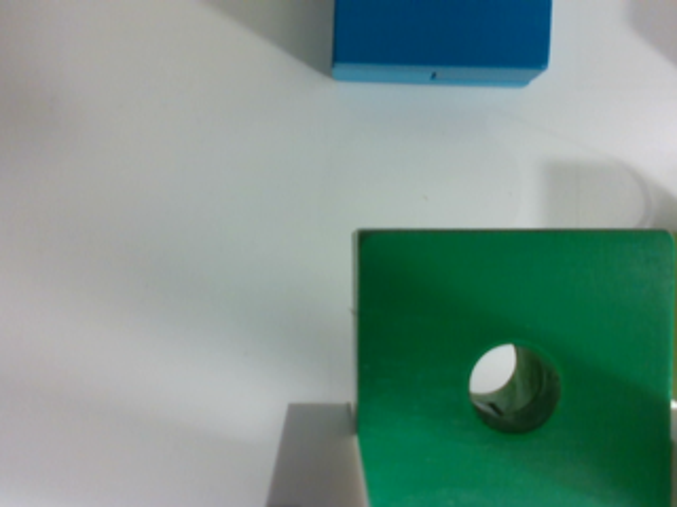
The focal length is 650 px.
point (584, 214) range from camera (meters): 0.247
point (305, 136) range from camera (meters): 0.244
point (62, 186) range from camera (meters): 0.245
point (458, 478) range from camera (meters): 0.104
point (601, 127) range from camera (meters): 0.245
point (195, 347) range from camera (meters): 0.249
